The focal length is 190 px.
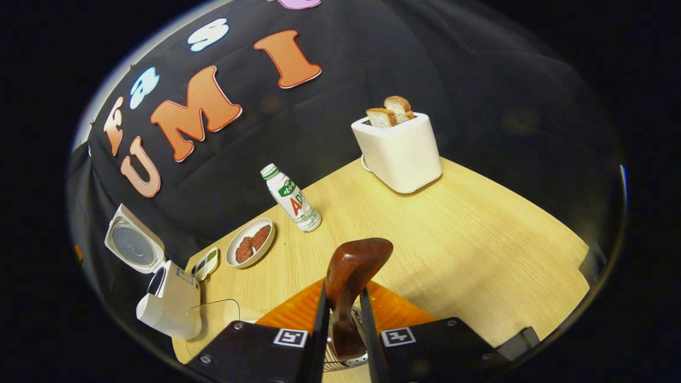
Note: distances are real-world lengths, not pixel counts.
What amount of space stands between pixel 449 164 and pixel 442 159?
0.035m

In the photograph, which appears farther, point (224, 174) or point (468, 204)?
point (224, 174)

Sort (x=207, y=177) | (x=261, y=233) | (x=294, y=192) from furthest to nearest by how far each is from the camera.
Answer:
(x=207, y=177)
(x=261, y=233)
(x=294, y=192)

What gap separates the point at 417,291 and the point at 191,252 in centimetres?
111.2

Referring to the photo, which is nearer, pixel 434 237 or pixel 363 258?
pixel 363 258

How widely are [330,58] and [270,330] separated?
772 millimetres

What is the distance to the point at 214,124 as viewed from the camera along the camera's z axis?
532mm

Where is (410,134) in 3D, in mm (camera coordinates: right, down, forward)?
(122, -115, 300)

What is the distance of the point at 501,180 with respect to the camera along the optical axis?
0.582 meters

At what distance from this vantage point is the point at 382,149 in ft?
1.103

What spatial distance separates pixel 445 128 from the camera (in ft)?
2.254

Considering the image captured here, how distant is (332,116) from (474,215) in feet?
1.915

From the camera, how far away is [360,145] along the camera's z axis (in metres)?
0.482

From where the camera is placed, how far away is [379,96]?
607mm

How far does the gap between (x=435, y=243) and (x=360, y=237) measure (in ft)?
0.469

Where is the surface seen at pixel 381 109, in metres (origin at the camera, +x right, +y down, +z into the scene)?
(0.082, -0.189, 0.341)

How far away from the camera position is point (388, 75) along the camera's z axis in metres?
0.564

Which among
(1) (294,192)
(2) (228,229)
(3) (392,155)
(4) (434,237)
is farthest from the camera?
(2) (228,229)

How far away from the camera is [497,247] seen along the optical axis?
187 millimetres

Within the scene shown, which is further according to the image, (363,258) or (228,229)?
(228,229)

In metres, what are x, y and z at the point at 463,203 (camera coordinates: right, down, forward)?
(0.224, 0.023, 0.288)

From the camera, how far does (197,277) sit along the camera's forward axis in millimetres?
474

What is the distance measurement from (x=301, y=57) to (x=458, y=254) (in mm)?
768
